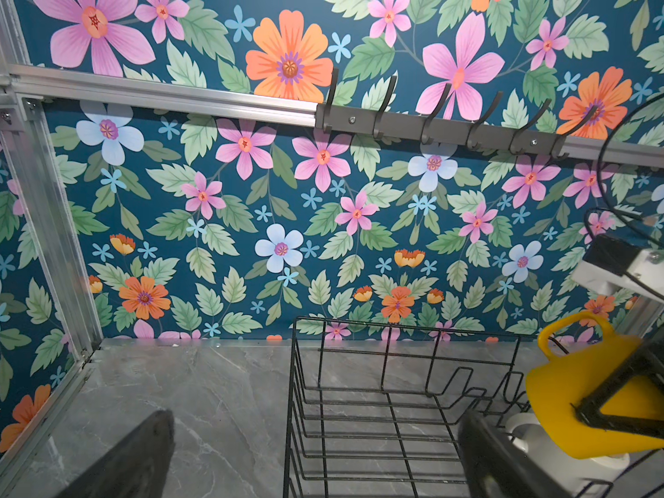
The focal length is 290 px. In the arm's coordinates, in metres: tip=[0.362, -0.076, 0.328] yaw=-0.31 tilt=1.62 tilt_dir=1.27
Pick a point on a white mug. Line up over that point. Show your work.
White mug: at (571, 471)
Where the gripper would land: below the image
Error right in the image ≈ 0.326 m
Error up in the image ≈ 0.144 m
Image right, in the arm's axes = (cos(yaw), sin(yaw)) = (cos(-0.31), sin(-0.31)) = (0.952, -0.305)
Image up, in the arm's axes = (-sin(yaw), cos(yaw)) = (0.305, 0.952)
Move = error right · image right + error up · image up = 0.326 · (0.952, -0.305) + 0.144 · (0.305, 0.952) = (0.354, 0.038) m
New position = tip + move = (0.362, -0.076) + (0.354, 0.038) = (0.716, -0.038) m
Distance to move = √(0.354² + 0.038²) = 0.356 m
Lined up before the move (within 0.02 m)? 0.356 ≥ 0.02, so no
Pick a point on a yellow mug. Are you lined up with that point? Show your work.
Yellow mug: at (562, 382)
Where the gripper would land: below the image
Error right in the image ≈ 0.253 m
Error up in the image ≈ 0.142 m
Image right, in the arm's axes = (cos(yaw), sin(yaw)) = (cos(-0.31), sin(-0.31)) = (0.952, -0.305)
Image up, in the arm's axes = (-sin(yaw), cos(yaw)) = (0.305, 0.952)
Move = error right · image right + error up · image up = 0.253 · (0.952, -0.305) + 0.142 · (0.305, 0.952) = (0.284, 0.058) m
New position = tip + move = (0.362, -0.076) + (0.284, 0.058) = (0.646, -0.018) m
Distance to move = √(0.284² + 0.058²) = 0.290 m
Lined up (within 0.02 m)? 0.290 ≥ 0.02, so no
